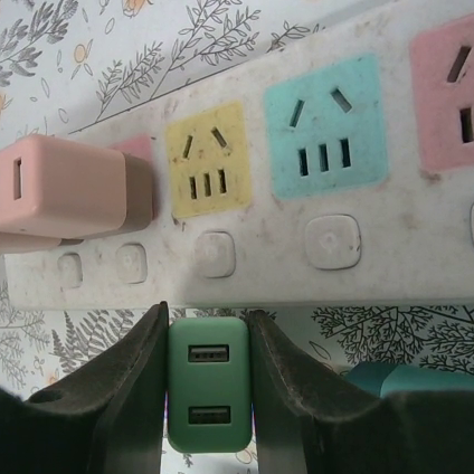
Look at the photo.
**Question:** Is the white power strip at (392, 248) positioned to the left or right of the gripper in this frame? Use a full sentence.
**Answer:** Relative to the end effector, the white power strip at (392, 248) falls on the right.

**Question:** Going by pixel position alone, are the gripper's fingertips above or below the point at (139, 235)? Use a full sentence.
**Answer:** In the 2D image, the gripper's fingertips are below the point at (139, 235).

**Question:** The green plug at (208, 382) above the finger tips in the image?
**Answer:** No.

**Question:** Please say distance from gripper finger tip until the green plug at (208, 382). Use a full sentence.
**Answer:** From the fingertips, the distance to the green plug at (208, 382) comes to 1.0 in.

